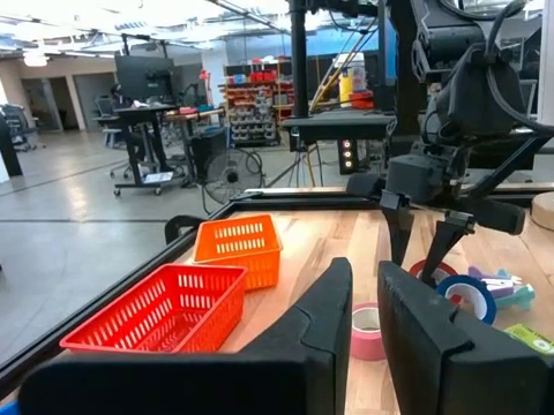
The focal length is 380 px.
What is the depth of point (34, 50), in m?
4.722
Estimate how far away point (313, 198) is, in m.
0.897
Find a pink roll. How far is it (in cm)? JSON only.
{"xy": [366, 345], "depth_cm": 38.3}
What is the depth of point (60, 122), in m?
5.161
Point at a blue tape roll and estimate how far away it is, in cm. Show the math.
Pixel: (461, 286)
Edges: (445, 278), (496, 310)
Span in pixels = √((496 − 445)² + (310 − 278)²) = 60 px
Actual span ≈ 6.3 cm
Distance = focal length × actual span / span in pixels = 380 × 6.3 / 60 = 39.9 cm
